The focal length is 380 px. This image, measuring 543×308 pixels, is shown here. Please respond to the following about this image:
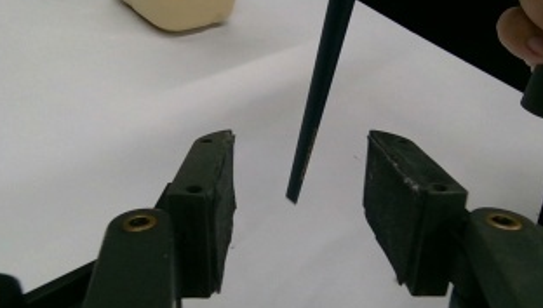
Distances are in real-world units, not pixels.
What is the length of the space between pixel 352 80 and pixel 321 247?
18.9cm

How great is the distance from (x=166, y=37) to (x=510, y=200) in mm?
293

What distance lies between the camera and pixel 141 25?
30.3 centimetres

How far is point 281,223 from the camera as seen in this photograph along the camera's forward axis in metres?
0.201

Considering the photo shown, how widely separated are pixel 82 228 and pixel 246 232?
7.5cm

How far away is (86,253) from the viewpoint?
0.160 meters

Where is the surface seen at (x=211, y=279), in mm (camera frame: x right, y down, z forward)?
(-13, 28, 83)

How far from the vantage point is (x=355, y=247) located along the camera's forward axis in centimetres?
20.4

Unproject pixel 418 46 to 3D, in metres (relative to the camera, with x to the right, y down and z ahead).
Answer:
(0.176, -0.129, 0.452)

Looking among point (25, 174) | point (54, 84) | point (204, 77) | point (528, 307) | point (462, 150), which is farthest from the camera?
point (462, 150)

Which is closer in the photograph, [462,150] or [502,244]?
[502,244]

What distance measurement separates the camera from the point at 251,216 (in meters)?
0.198

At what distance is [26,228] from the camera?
16.0cm

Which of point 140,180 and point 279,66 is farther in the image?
point 279,66

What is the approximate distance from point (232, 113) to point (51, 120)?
0.106 metres

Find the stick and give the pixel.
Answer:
(326, 75)

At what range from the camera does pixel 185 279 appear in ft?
0.268

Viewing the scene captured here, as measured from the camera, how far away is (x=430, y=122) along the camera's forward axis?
0.327m
